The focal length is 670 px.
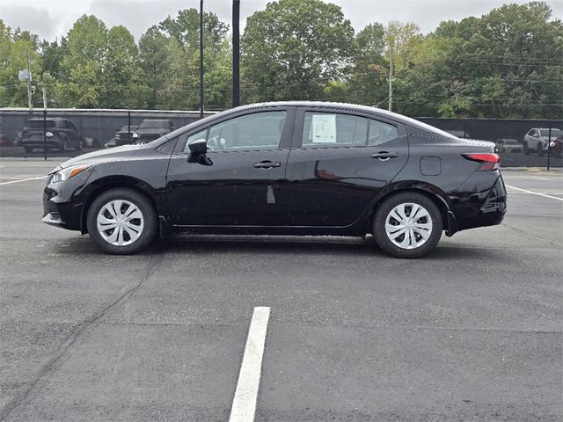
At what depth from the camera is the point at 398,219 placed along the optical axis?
6871 mm

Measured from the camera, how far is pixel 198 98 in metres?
75.0

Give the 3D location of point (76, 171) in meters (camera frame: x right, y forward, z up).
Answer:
(-2.08, 6.84, 0.40)

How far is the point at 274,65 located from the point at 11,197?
59.9 metres

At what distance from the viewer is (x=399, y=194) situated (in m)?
6.86

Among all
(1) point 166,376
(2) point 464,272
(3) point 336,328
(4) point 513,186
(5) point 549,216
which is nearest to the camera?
(1) point 166,376

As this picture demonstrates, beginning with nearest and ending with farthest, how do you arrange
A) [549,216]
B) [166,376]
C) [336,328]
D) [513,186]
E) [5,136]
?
[166,376]
[336,328]
[549,216]
[513,186]
[5,136]

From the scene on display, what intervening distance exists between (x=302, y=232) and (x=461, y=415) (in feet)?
12.6

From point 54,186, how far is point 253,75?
65378 mm

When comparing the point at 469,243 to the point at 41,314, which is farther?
the point at 469,243

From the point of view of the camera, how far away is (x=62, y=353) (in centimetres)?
401

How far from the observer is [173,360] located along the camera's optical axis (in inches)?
154

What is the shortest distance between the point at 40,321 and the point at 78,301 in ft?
1.70

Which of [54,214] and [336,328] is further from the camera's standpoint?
[54,214]

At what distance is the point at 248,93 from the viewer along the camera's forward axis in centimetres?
7050

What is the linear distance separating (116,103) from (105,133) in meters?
49.7

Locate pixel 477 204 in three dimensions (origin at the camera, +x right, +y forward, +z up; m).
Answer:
(2.00, 6.84, 0.07)

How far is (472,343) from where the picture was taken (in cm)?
430

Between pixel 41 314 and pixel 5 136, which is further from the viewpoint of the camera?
pixel 5 136

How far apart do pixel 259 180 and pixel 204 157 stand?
23.8 inches

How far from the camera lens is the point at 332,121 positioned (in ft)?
23.1

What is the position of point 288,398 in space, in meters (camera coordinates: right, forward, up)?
(0.04, 3.41, -0.95)

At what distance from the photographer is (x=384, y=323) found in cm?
469
